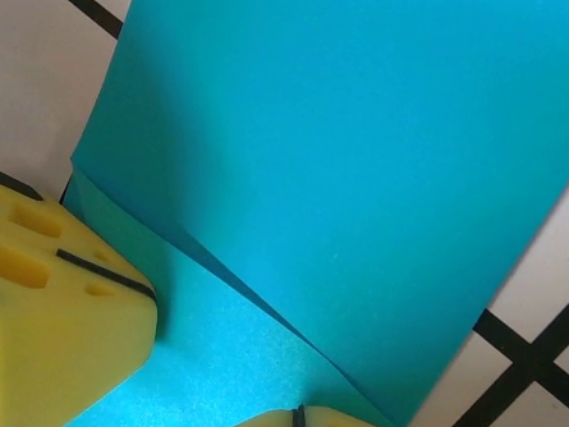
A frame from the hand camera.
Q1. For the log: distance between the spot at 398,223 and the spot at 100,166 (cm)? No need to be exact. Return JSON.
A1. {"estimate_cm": 7}

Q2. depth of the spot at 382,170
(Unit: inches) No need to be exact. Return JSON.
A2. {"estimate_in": 3}

